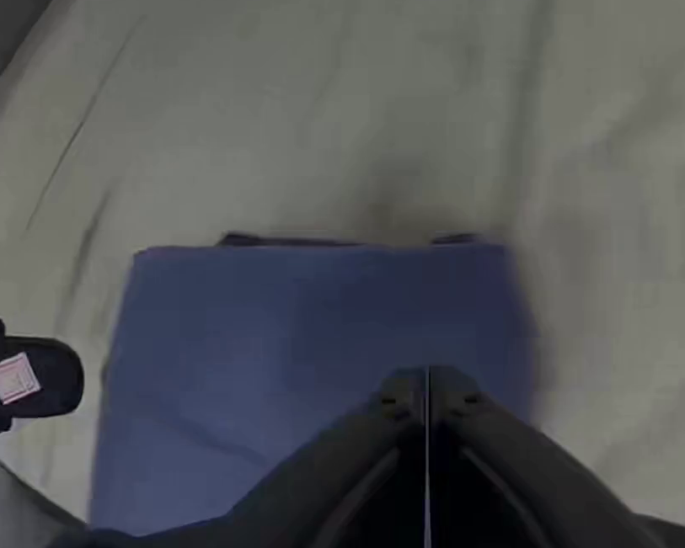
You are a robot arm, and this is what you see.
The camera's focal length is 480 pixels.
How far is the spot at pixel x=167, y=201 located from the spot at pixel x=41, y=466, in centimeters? ~23.9 cm.
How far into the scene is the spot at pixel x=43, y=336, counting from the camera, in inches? ~14.4 in.
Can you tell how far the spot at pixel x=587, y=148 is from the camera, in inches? ~8.5 in.
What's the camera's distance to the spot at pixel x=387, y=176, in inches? ~10.5 in.
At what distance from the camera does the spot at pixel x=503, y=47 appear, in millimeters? ~261 mm.
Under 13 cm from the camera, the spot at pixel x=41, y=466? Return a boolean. False
